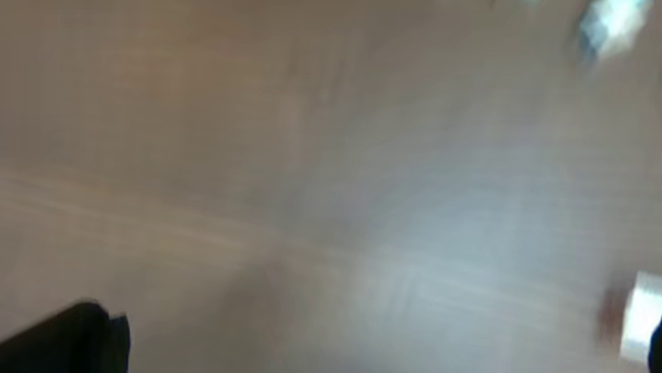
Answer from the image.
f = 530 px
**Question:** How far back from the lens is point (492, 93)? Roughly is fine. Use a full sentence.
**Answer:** The estimated depth of point (492, 93) from the camera is 38 centimetres.

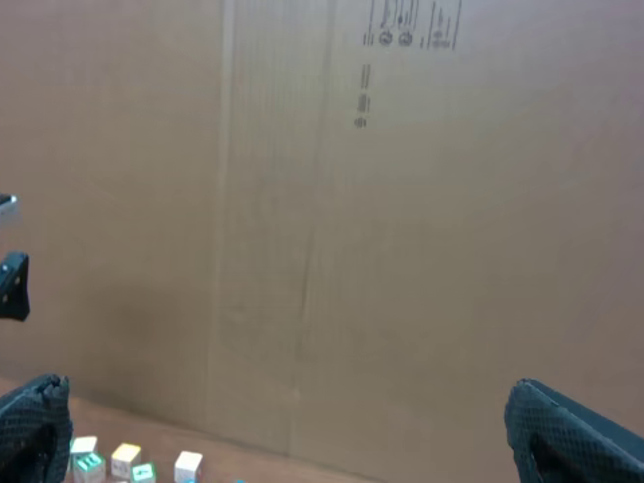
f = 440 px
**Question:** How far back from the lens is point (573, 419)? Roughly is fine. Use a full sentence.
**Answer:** The estimated depth of point (573, 419) from the camera is 8 centimetres.

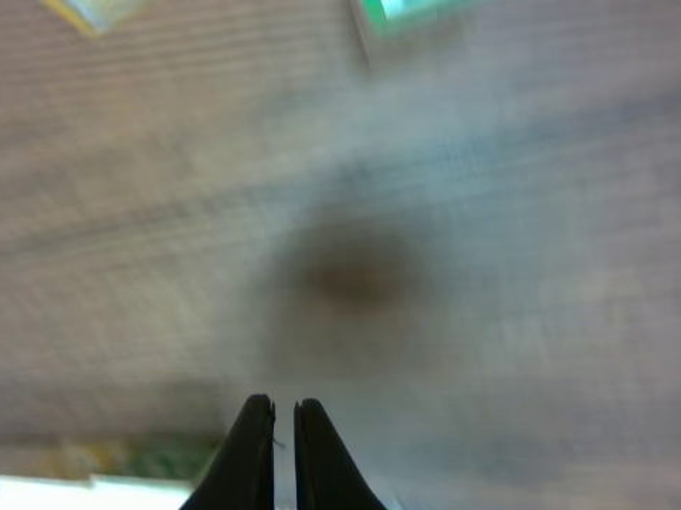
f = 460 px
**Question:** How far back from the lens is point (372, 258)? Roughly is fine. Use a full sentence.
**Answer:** The estimated depth of point (372, 258) from the camera is 15 centimetres.

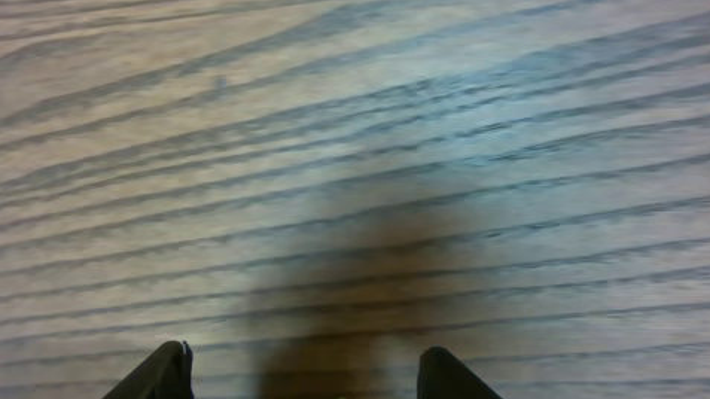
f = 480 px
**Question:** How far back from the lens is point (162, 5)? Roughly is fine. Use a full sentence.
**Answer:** The estimated depth of point (162, 5) from the camera is 14 centimetres.

